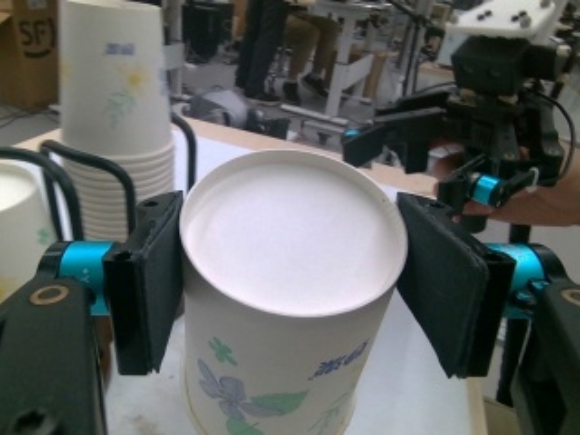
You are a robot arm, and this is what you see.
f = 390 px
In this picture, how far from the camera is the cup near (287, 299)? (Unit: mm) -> 84
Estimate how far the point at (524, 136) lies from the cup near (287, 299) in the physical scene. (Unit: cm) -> 23.9
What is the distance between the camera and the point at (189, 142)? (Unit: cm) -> 26.4
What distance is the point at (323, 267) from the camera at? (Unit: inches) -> 3.6
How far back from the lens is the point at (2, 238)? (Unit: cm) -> 15.0
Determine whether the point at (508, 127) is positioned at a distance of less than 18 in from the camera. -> Yes.
